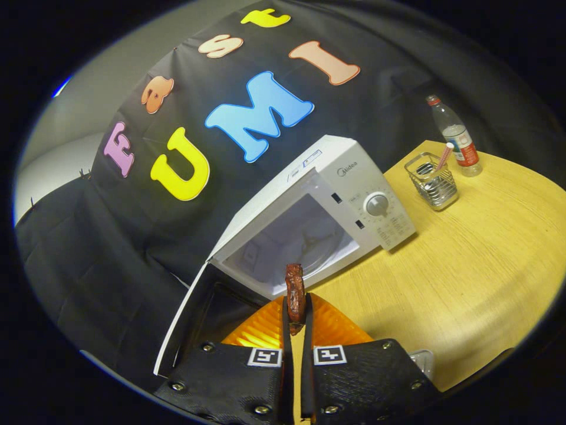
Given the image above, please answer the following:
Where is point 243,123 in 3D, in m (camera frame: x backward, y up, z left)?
(-0.654, 0.390, 0.154)

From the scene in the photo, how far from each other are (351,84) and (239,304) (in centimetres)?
86.6

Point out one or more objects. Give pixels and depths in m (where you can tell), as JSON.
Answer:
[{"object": "food", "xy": [295, 289], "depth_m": 0.114}, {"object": "orange ribbed plate", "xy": [262, 330], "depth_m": 0.085}, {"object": "open white microwave", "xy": [327, 200], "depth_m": 0.288}, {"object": "wooden bench", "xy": [480, 248]}]

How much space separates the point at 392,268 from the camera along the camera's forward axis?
29.6 centimetres

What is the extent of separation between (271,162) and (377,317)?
25.89 inches

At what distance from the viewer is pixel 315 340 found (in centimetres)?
7.5

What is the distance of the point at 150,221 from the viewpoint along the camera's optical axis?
0.840 meters

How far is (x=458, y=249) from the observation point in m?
0.208

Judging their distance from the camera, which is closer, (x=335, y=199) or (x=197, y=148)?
(x=335, y=199)

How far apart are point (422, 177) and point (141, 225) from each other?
117.8 centimetres

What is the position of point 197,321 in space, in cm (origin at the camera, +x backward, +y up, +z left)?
(-25.1, -20.5, 14.9)

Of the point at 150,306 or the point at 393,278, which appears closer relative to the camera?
the point at 393,278

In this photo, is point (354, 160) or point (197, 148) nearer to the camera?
point (354, 160)

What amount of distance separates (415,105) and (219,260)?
87.3cm

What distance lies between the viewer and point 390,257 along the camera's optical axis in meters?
0.320

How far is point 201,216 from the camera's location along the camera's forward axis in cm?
82.1

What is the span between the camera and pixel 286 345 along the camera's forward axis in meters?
0.072

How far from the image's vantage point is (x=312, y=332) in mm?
82
